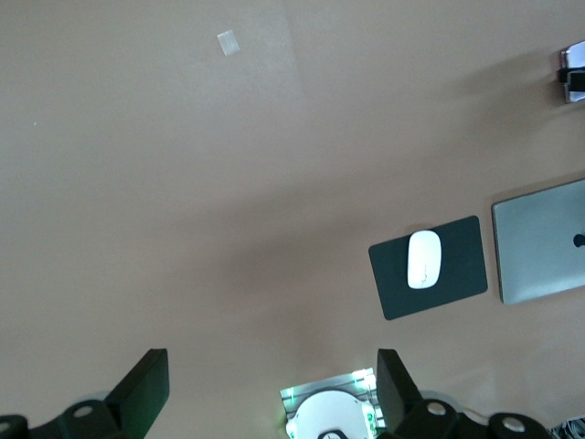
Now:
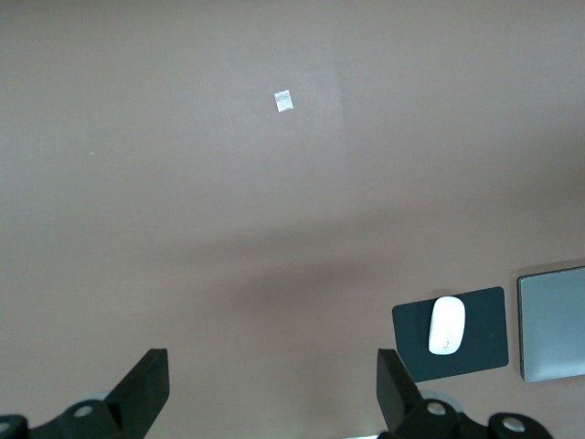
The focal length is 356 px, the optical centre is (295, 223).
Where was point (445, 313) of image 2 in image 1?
[421, 248]
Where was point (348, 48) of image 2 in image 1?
out of view
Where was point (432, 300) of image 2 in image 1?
[407, 236]
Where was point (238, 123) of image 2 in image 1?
[183, 72]
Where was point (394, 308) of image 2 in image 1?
[370, 248]
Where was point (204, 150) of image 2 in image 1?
[153, 106]
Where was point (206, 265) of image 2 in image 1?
[175, 226]
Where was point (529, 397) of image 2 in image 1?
[509, 318]
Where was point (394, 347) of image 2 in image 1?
[374, 286]
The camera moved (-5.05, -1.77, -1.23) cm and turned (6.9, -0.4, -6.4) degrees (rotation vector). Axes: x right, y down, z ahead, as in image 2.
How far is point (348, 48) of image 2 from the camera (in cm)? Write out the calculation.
In image 1: out of view, so can't triangulate
Depth by eye: about 55.4 cm
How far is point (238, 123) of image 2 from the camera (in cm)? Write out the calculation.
In image 1: (183, 72)
Lens distortion: small
Corrected for the turn = (183, 72) rotated by (-6.9, 0.4, 6.4) degrees = (205, 110)
Parallax in x = 205 - 238 = -33 px
Pixels from centre = 205 - 295 = -90 px
Depth = (focal length * move right - pixels from centre * move ahead) / parallax = (356 * (-5.05) - (-90) * (-1.23)) / (-33) = (-1797.8 - 110.7) / (-33) = -1908.5 / (-33) = 57.8 cm
